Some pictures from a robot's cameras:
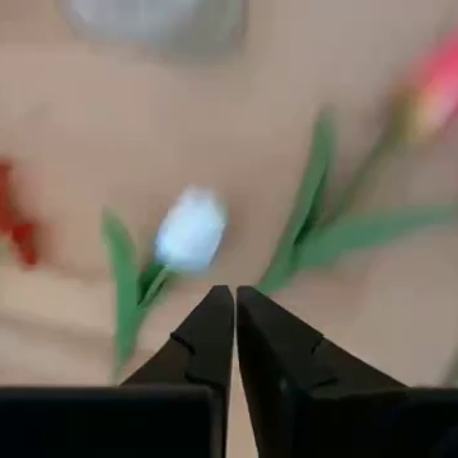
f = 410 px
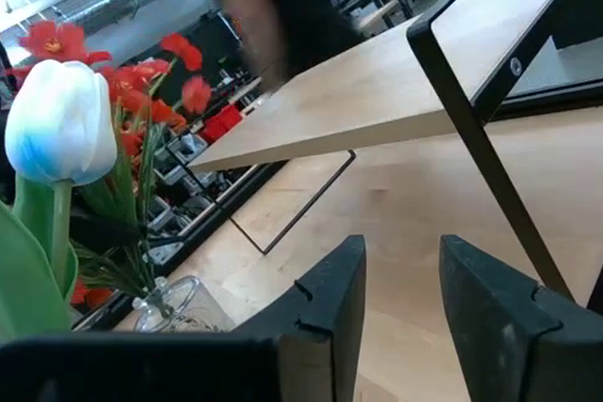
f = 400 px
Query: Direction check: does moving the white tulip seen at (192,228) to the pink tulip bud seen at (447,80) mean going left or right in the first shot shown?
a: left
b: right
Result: b
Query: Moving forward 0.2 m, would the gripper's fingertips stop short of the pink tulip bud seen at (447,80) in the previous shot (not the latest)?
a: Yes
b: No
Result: b
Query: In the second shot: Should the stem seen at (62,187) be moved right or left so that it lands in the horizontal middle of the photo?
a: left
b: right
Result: b
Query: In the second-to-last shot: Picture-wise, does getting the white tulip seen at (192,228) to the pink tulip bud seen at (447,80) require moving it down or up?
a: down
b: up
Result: b
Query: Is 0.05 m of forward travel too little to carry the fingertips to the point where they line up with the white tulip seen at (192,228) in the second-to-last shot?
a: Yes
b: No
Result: a
